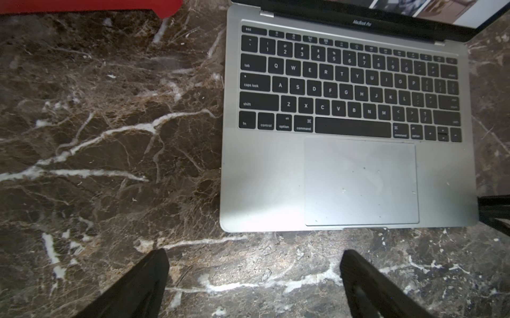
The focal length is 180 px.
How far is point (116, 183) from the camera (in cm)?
16.2
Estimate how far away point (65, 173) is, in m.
0.16
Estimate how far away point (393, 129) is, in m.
0.20
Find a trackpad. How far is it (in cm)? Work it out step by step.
Location: (360, 176)
Edge pixels: (360, 141), (361, 224)
Apparent span = sqrt((361 - 360)^2 + (224 - 141)^2) = 83 px
True span ≈ 8.4 cm
Depth = focal length * true span / apparent span = 180 * 8.4 / 83 = 18.2 cm
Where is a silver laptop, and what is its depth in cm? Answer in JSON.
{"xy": [348, 134], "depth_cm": 19.3}
